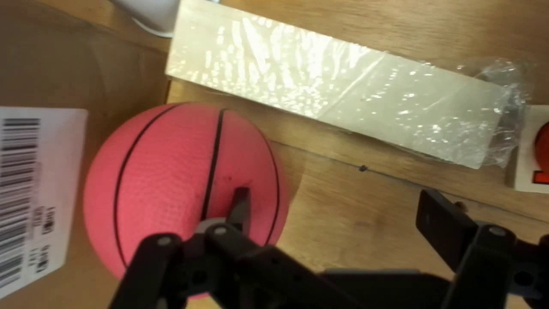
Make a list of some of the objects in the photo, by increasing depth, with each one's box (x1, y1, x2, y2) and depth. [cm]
- brown cardboard box: [0, 0, 168, 309], 15.2 cm
- pink basketball: [84, 103, 289, 278], 15.3 cm
- plastic-wrapped white box: [0, 107, 87, 298], 16.0 cm
- plastic-wrapped white box: [166, 0, 513, 169], 19.4 cm

